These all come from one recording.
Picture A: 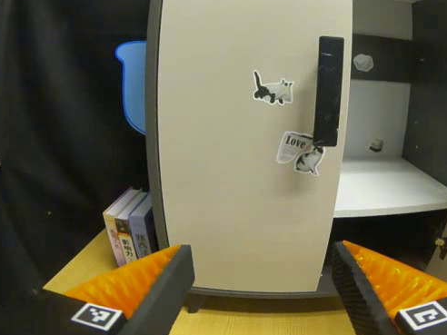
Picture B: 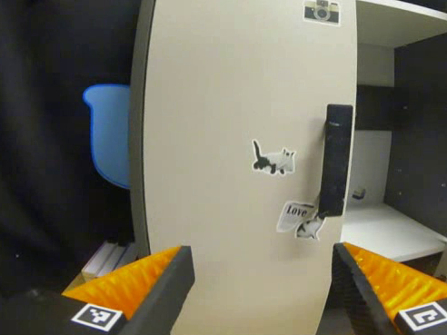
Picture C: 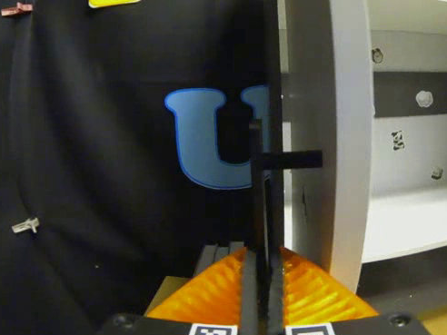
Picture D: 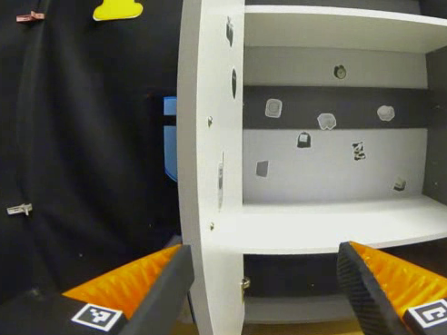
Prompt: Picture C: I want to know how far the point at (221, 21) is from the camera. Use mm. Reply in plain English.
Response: The distance from the camera to the point at (221, 21) is 608 millimeters.

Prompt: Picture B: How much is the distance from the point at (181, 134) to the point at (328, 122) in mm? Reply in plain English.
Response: The Euclidean distance from the point at (181, 134) to the point at (328, 122) measures 161 millimeters.

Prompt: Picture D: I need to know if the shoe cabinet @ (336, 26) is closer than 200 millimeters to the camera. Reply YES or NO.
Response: NO

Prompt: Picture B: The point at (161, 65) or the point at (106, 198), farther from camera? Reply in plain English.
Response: Of the point at (161, 65) and the point at (106, 198), the one farther from the camera is the point at (106, 198).

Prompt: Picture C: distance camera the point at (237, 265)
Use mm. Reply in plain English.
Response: The camera's distance to the point at (237, 265) comes out to 125 millimeters.

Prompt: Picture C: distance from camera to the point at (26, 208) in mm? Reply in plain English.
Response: The range from the camera to the point at (26, 208) is 670 millimeters.

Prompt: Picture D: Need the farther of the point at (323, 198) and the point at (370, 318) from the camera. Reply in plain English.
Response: Of the point at (323, 198) and the point at (370, 318), the more remote from the camera is the point at (323, 198).

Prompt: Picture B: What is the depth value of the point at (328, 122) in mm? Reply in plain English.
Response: In camera coordinates, the point at (328, 122) has a depth of 281 millimeters.

